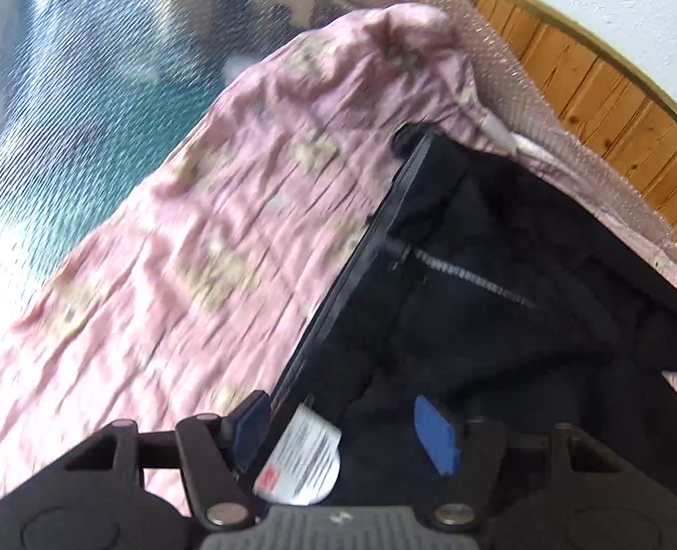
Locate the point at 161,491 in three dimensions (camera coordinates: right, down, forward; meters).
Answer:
(-0.110, 0.131, 0.188)

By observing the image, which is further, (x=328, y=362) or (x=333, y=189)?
(x=333, y=189)

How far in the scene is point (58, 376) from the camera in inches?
8.17

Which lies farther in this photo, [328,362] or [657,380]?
[657,380]

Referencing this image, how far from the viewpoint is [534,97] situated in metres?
0.404

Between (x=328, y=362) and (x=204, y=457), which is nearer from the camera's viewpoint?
(x=204, y=457)

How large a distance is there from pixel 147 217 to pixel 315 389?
0.203 meters

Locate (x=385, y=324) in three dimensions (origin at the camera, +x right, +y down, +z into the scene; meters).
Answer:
(0.037, 0.038, 0.291)

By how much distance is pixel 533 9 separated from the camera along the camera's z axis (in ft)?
1.194

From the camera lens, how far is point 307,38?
37.7 cm

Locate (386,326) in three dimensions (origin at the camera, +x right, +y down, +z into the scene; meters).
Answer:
(0.037, 0.040, 0.290)

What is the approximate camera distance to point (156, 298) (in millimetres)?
258

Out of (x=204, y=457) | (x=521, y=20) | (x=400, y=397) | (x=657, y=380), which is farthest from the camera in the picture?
(x=521, y=20)

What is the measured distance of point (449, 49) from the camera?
39.3cm

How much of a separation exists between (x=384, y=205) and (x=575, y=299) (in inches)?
9.17

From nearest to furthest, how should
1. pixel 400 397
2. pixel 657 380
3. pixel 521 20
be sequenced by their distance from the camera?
pixel 400 397 < pixel 657 380 < pixel 521 20

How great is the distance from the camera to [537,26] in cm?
37.9

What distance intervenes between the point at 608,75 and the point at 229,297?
54.8cm

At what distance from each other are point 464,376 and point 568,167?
0.381m

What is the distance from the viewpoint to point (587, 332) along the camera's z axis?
1.098 ft

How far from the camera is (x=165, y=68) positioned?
0.378m

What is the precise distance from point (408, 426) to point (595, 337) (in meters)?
0.246

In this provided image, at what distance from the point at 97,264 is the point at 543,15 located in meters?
0.582
